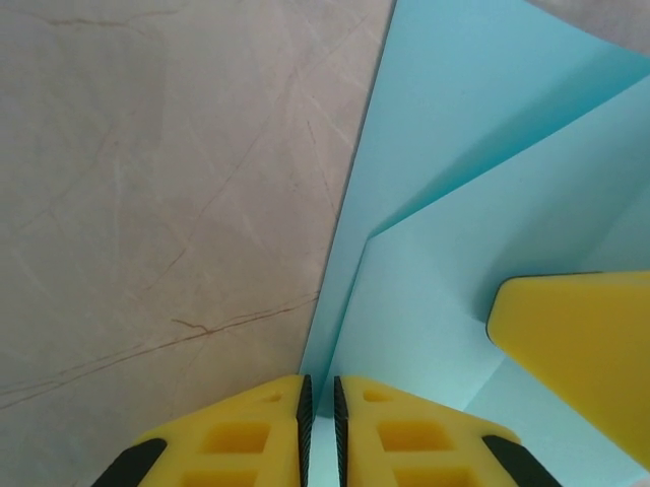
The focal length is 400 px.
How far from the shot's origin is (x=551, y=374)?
7.9 centimetres

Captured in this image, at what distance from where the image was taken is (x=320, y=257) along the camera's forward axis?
3.38 inches

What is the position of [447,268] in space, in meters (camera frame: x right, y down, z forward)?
(0.033, 0.006, 0.103)

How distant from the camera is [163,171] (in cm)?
6.4

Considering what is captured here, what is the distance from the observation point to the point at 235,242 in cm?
7.5

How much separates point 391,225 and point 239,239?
0.036 metres

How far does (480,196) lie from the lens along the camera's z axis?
102mm

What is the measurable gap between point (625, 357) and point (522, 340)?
2.2cm

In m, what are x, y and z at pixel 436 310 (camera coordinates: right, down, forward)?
(0.031, 0.018, 0.106)

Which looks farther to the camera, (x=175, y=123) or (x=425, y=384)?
(x=425, y=384)

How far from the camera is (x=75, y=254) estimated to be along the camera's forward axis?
6.2 cm

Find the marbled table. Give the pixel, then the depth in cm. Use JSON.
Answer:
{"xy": [151, 203], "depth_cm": 6.5}

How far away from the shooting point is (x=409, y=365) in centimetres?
10.8

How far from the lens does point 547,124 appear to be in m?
0.107

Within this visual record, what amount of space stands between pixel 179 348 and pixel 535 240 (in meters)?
0.102

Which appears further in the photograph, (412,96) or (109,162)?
(412,96)

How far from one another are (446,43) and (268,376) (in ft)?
0.270

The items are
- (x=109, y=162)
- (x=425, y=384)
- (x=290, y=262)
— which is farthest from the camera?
(x=425, y=384)
